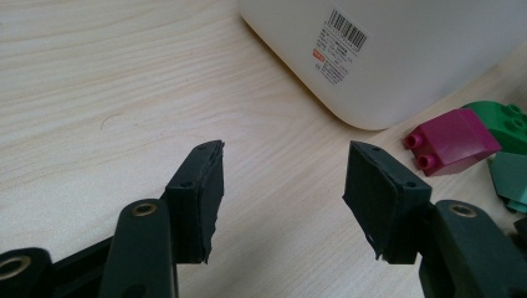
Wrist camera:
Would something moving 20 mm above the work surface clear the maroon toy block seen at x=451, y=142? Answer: no
